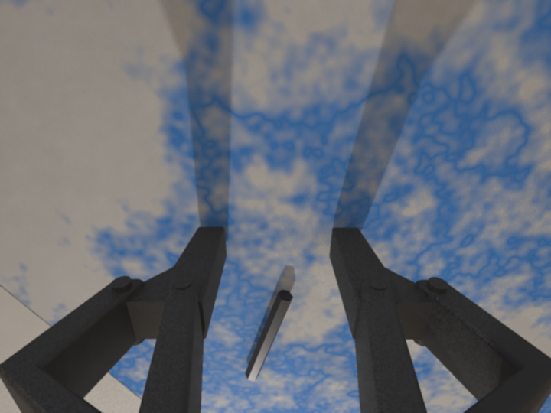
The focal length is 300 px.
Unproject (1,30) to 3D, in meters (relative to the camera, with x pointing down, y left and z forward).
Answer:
(-0.046, 0.072, 0.079)

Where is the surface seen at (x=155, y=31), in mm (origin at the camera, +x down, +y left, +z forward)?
(-46, 32, 79)

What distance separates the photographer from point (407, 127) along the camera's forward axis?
0.09 meters

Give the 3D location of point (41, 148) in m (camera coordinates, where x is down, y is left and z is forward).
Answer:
(-0.018, 0.073, 0.093)

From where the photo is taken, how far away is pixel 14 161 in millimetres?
95

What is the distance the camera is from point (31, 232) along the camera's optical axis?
0.11 metres

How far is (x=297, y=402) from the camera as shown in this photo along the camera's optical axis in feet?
0.52

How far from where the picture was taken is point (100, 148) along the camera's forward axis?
0.09m

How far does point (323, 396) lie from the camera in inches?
6.10

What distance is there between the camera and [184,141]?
0.09m

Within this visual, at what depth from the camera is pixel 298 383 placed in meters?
0.15

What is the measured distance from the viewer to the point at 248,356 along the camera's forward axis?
0.459 ft
